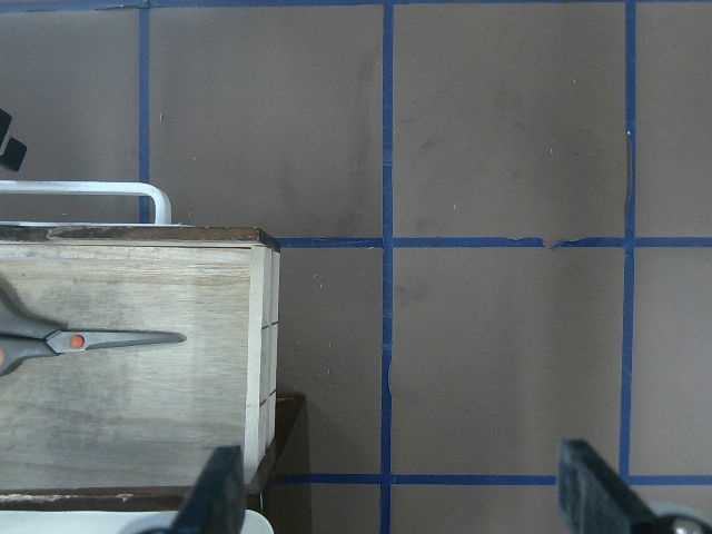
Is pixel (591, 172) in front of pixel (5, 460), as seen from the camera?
No.
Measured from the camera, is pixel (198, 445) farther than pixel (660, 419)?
No.
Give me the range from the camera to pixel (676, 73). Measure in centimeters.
50.1 centimeters.
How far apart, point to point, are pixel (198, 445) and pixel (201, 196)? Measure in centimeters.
24.3 centimeters.
